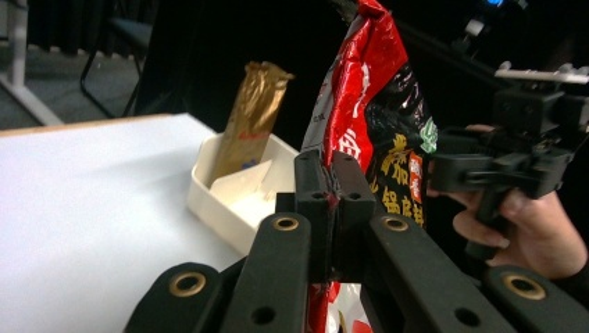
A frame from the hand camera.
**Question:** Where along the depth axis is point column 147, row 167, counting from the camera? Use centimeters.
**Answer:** ~40.8 cm

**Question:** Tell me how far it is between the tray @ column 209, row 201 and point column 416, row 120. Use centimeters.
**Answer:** ~24.7 cm

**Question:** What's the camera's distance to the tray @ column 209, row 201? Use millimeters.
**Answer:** ~342 mm

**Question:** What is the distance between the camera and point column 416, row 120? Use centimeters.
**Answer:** ~17.3 cm

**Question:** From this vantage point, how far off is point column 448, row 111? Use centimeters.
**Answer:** ~86.8 cm

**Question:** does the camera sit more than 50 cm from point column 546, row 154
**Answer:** No

